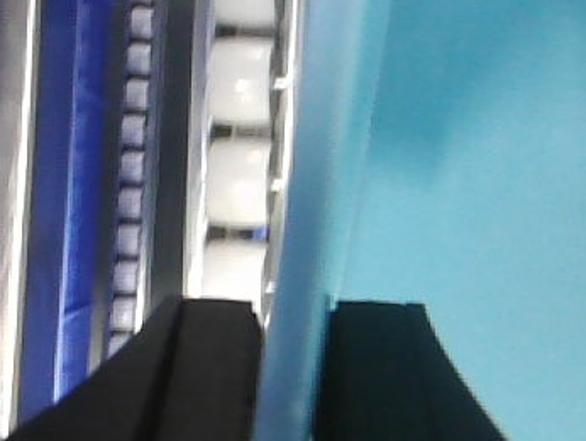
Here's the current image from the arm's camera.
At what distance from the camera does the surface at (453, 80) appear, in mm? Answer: 223 mm.
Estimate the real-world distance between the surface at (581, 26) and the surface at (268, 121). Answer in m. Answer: 0.110 m.
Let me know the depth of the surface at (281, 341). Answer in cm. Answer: 9.5 cm.
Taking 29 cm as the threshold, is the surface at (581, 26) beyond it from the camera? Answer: No.
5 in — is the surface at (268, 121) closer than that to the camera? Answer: No.
